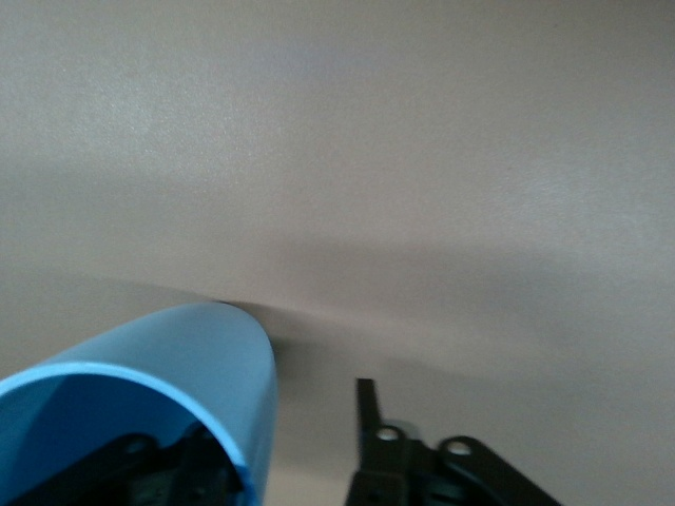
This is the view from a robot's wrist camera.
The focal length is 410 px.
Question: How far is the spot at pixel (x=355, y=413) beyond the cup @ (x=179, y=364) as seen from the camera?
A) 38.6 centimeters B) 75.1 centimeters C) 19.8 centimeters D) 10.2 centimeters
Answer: D

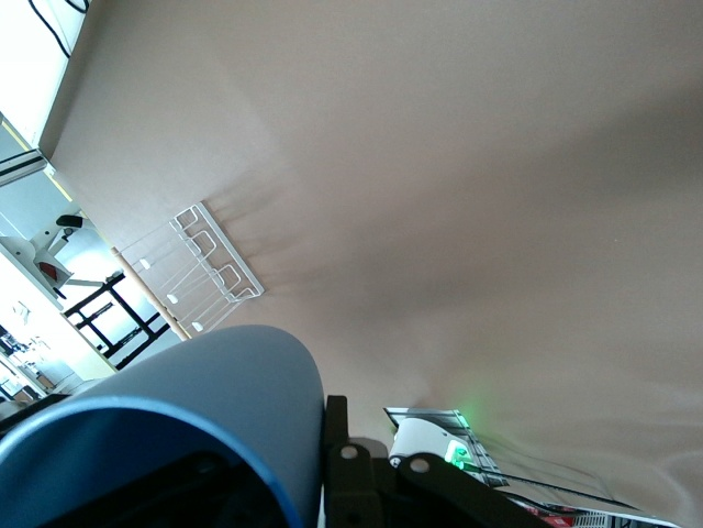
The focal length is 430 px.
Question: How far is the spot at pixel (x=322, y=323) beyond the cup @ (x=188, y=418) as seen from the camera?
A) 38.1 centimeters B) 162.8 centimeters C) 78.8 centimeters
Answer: C

